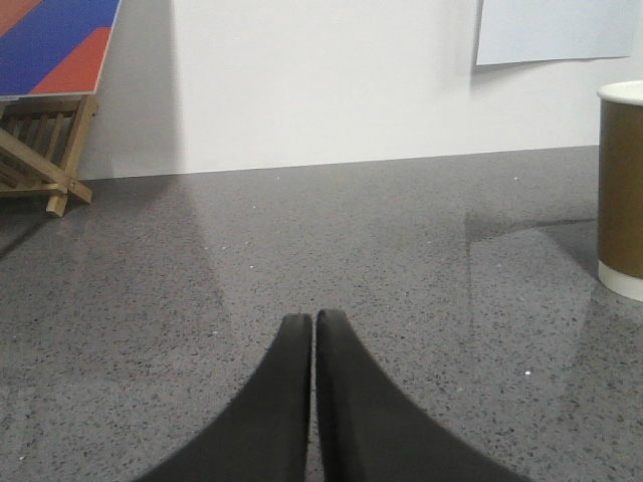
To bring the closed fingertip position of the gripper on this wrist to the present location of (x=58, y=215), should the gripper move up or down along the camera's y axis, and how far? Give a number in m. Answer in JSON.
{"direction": "up", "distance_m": 0.037}

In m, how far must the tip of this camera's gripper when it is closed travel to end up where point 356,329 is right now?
0.189

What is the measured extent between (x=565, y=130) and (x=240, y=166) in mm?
437

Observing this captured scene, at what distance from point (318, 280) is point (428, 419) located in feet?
0.944

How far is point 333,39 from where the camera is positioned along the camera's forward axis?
627 mm

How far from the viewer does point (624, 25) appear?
603mm

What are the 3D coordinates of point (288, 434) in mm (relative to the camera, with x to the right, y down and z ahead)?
(-3, 30, 70)

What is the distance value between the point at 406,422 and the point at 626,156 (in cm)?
29.9

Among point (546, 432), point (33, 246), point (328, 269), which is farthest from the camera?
point (33, 246)

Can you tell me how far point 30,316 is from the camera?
1.134ft

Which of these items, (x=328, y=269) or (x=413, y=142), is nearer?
(x=328, y=269)

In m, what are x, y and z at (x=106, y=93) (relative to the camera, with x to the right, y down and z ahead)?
(-0.272, -0.171, 0.667)

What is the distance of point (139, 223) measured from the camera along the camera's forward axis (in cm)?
50.0

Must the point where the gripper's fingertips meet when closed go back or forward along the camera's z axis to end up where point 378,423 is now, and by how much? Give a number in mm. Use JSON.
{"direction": "back", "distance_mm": 48}

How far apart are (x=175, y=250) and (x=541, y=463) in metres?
0.317

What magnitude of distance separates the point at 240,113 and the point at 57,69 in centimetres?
25.5

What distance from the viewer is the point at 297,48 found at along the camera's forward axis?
0.634m

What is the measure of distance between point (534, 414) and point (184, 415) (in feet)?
0.550

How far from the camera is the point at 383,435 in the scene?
6.9 centimetres

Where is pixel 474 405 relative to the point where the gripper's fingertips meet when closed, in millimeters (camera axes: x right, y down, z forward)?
(79, 58, 120)

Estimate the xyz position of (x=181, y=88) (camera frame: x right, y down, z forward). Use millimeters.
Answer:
(-172, -177, 661)

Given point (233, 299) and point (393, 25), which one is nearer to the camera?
point (233, 299)

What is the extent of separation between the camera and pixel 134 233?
1.554 ft

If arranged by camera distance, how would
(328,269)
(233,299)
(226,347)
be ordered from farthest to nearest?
(328,269) → (233,299) → (226,347)

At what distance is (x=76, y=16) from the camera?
482mm

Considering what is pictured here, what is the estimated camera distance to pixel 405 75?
2.101 feet

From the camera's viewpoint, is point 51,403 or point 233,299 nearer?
point 51,403
